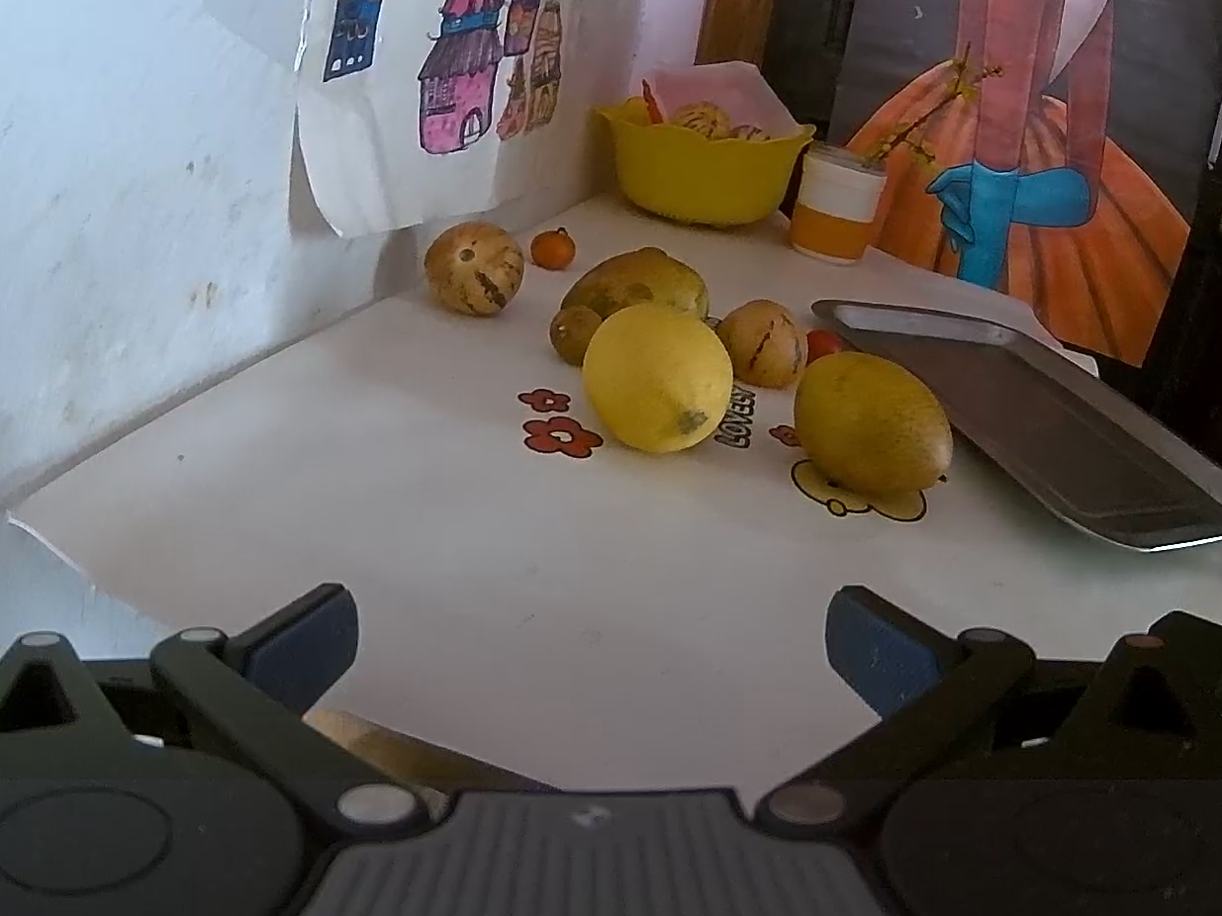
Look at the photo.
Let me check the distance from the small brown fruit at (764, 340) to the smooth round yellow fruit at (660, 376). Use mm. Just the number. 110
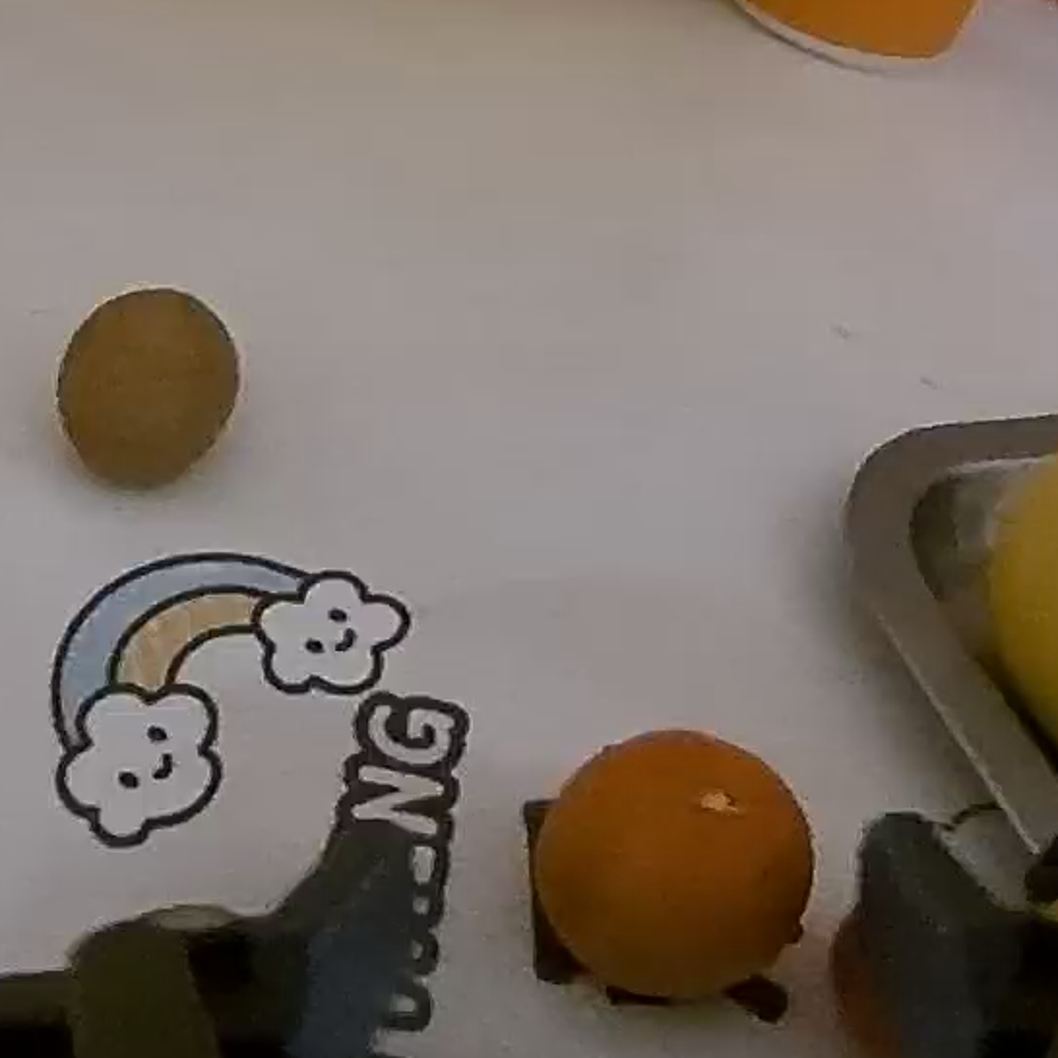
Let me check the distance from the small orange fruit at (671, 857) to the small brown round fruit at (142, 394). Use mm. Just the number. 99
